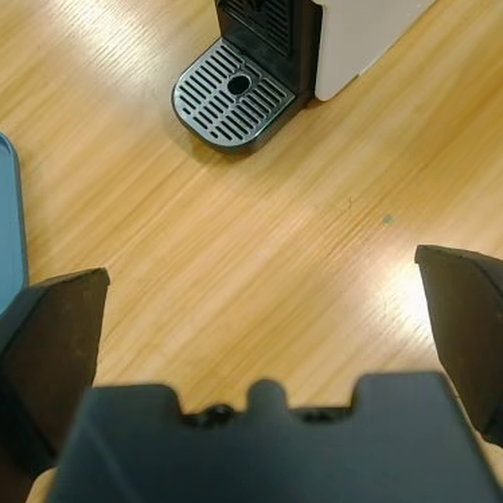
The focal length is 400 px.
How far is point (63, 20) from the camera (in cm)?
36.8
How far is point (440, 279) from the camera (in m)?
0.109
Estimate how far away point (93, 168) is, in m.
0.337
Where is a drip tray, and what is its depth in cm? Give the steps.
Position in the image: (230, 102)
Endpoints: (188, 69), (271, 133)
Apparent size = √((271 − 188)² + (133 − 69)²) = 105 px
Actual size ≈ 8.6 cm
Distance from the camera = focal length × actual size ÷ apparent size = 400 × 8.6 ÷ 105 = 32.8 cm
